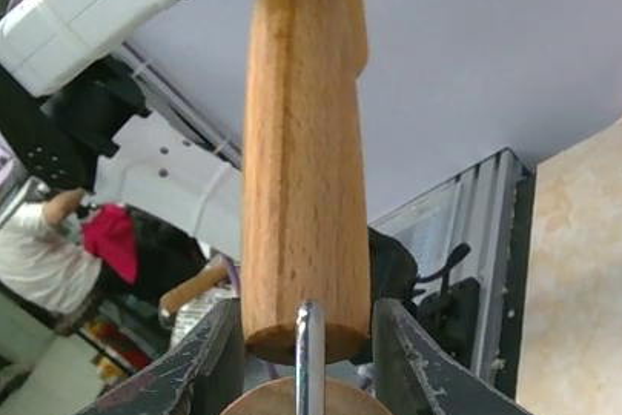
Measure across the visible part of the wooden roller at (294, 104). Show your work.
Actual span ~ 2.4 cm
Edges: (245, 106), (354, 102)
Span in pixels = sqrt((354 - 245)**2 + (106 - 102)**2) = 109 px
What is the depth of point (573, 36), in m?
0.67
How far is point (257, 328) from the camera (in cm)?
11.8
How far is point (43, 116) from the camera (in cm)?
46.6
